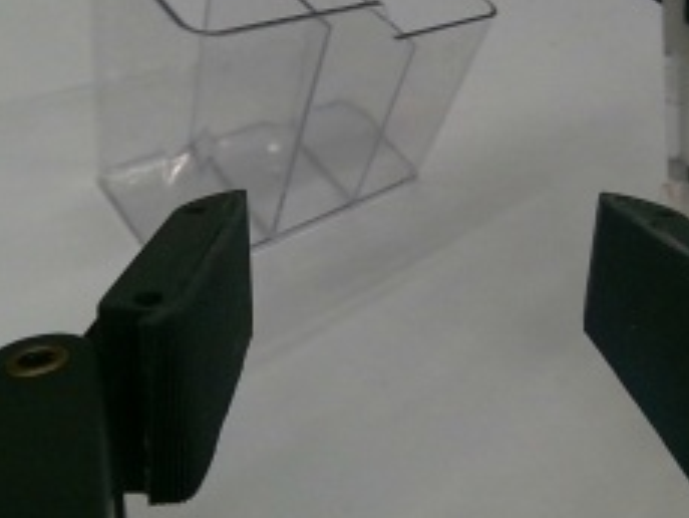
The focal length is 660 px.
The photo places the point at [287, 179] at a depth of 22.5 centimeters.
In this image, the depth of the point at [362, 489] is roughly 20.1 centimeters.
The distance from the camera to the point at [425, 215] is 28.2 centimeters.
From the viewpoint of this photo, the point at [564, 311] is 26.7 centimeters away.
